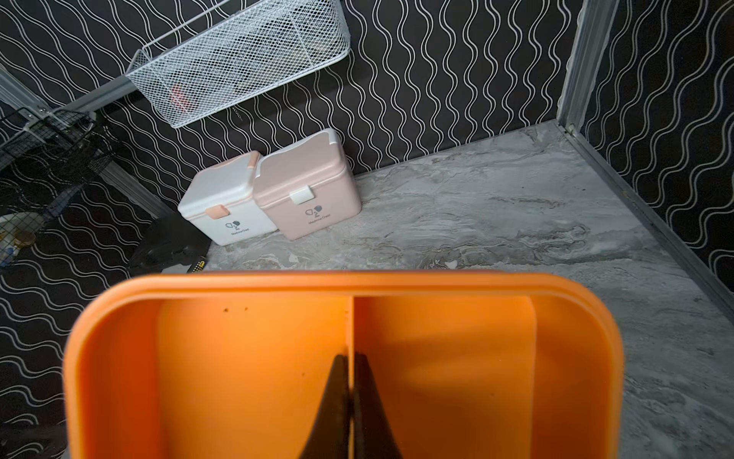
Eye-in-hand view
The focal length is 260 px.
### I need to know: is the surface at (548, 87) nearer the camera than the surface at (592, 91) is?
nope

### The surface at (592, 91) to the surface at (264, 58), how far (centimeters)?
60.4 centimetres

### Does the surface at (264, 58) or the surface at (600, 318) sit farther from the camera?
the surface at (264, 58)

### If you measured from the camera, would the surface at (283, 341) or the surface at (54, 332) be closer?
the surface at (283, 341)

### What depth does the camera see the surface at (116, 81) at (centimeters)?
58.6 centimetres

